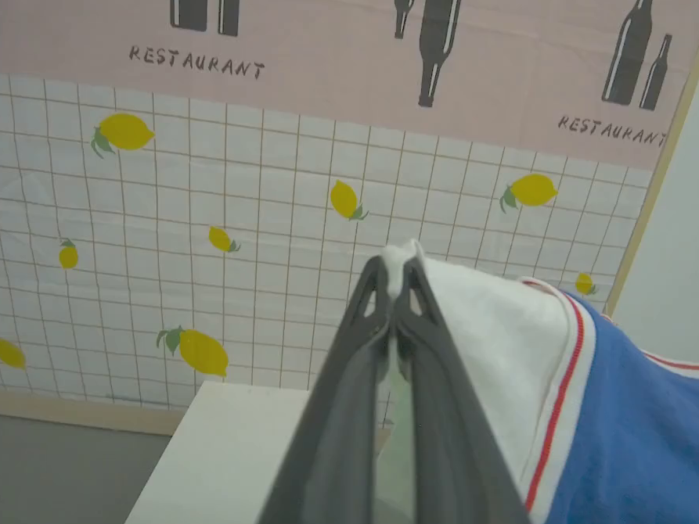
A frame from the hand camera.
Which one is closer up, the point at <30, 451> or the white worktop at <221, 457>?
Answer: white worktop at <221, 457>
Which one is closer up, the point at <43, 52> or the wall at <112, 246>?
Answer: point at <43, 52>
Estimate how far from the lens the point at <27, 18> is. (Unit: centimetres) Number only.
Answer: 44.5
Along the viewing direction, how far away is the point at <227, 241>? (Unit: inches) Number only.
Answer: 21.7
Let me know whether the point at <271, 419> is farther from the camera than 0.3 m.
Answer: yes
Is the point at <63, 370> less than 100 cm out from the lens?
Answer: yes
